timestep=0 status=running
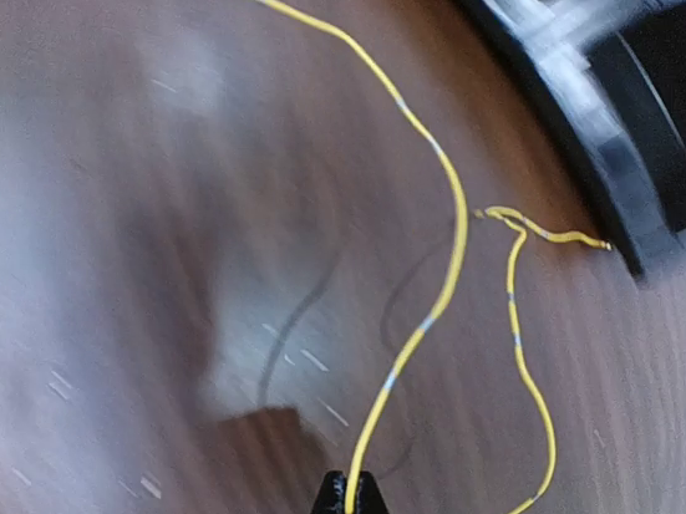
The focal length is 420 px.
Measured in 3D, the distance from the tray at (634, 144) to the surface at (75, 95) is 234 mm.
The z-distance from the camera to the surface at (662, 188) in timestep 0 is 155 mm.
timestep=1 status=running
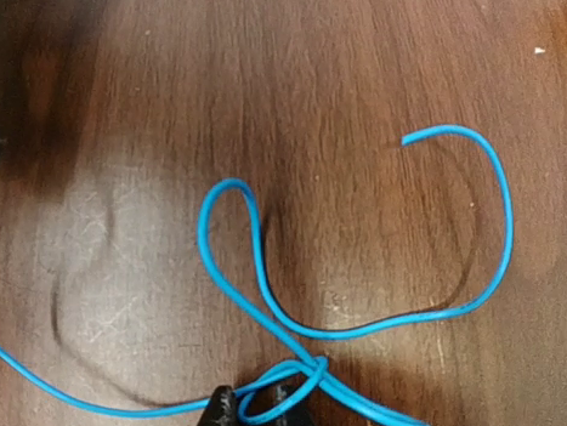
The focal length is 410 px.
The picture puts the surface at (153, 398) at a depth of 98 mm.
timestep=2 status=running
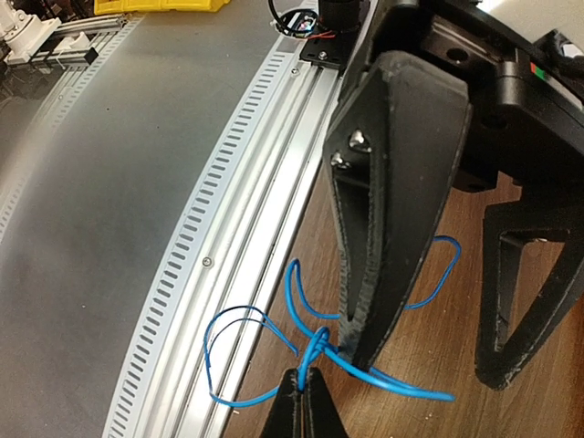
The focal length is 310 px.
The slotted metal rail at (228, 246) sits 315 mm from the camera.
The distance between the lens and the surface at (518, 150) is 71 mm.
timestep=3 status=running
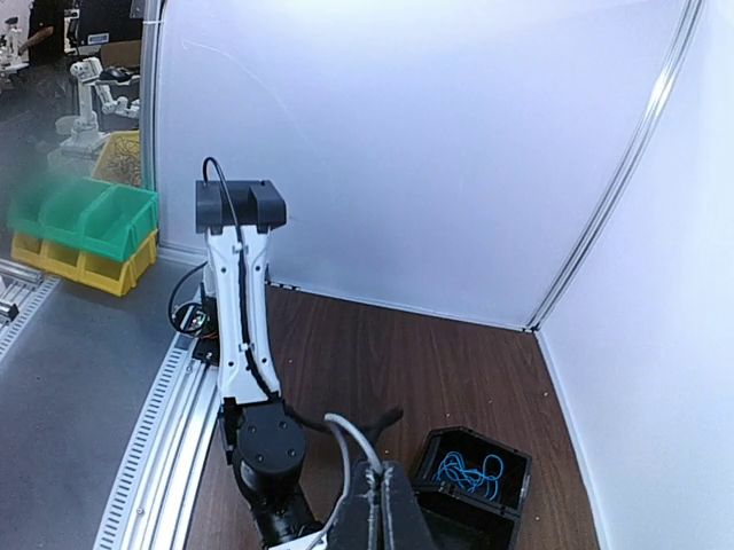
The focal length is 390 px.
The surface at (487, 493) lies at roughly 556 mm from the camera.
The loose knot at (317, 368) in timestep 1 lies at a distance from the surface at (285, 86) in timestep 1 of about 76 mm.
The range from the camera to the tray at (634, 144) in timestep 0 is 156 mm.
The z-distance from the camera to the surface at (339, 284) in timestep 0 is 150 mm.
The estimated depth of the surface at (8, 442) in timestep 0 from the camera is 105 mm.
